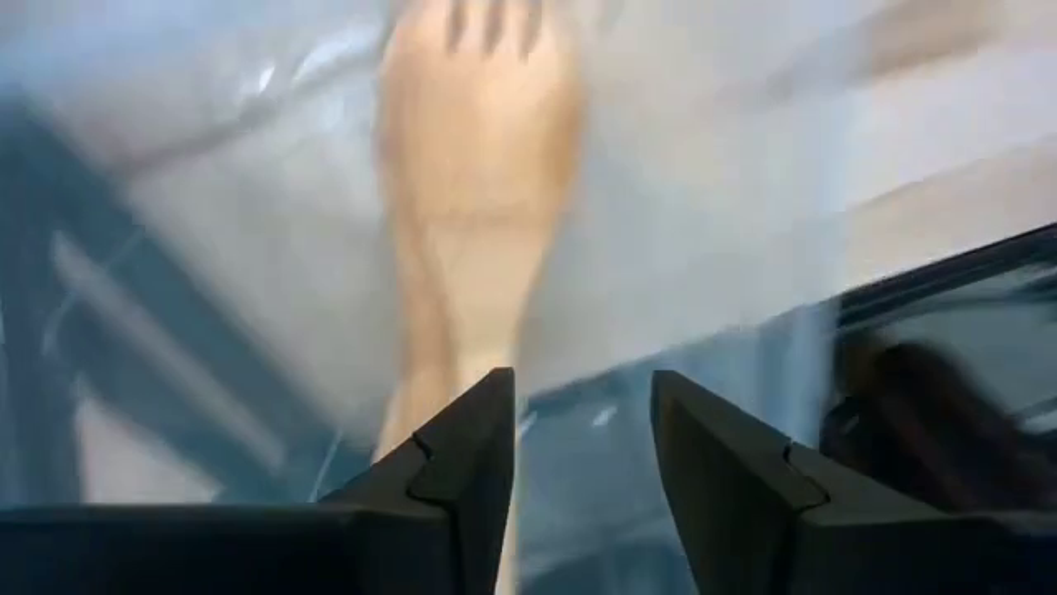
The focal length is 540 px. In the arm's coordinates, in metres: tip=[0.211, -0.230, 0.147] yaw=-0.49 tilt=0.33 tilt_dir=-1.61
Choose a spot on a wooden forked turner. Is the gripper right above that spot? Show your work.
Wooden forked turner: at (474, 182)
Going straight down, the gripper lands at: (512, 165)
Gap right in the picture ≈ -0.015 m
Gap up in the picture ≈ -0.006 m
Picture right, in the arm's axes = (cos(yaw), sin(yaw)) = (cos(-0.49), sin(-0.49)) = (0.882, -0.471)
Picture up, in the arm's axes = (-sin(yaw), cos(yaw)) = (0.471, 0.882)
Move = gap right × picture right + gap up × picture up = -0.015 × (0.882, -0.471) + (-0.006) × (0.471, 0.882) = (-0.016, 0.002) m
Goal = tip + move = (0.211, -0.230) + (-0.016, 0.002) = (0.195, -0.228) m
Distance to move = √((-0.016)² + 0.002²) = 0.016 m
Lined up (within 0.02 m)? 0.016 < 0.02, so yes
